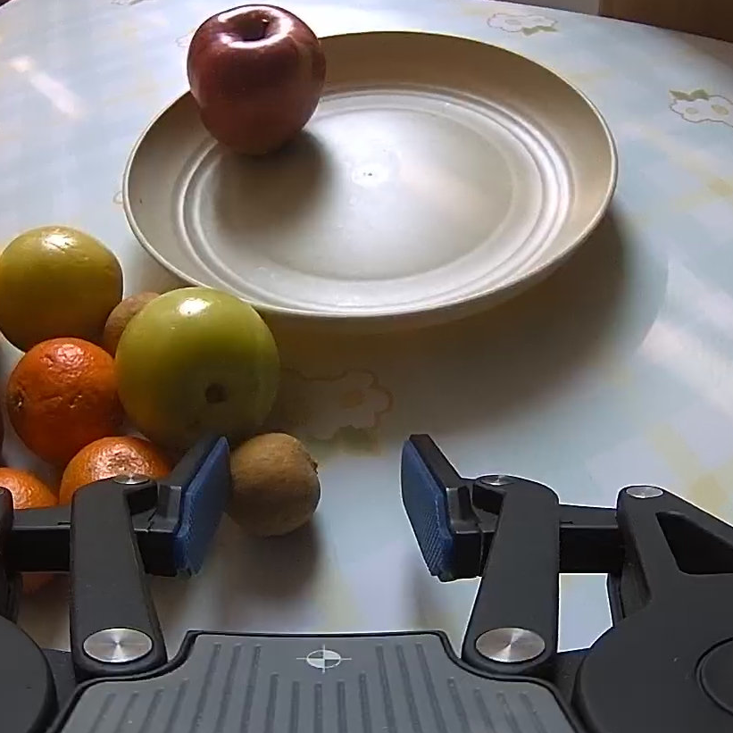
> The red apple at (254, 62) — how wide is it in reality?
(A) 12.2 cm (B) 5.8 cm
(B) 5.8 cm
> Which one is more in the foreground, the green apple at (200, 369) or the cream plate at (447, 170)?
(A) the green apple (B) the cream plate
(A) the green apple
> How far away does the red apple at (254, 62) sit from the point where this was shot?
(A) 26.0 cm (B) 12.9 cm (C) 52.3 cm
(A) 26.0 cm
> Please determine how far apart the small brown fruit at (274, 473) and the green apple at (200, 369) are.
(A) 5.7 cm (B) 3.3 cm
(B) 3.3 cm
